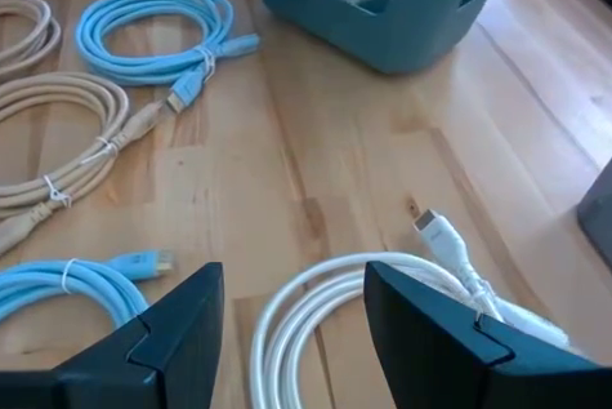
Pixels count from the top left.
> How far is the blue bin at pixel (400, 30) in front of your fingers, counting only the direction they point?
Approximately 24.3 cm
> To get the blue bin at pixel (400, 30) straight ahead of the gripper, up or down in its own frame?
Up
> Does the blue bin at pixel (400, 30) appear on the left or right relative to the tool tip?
Right
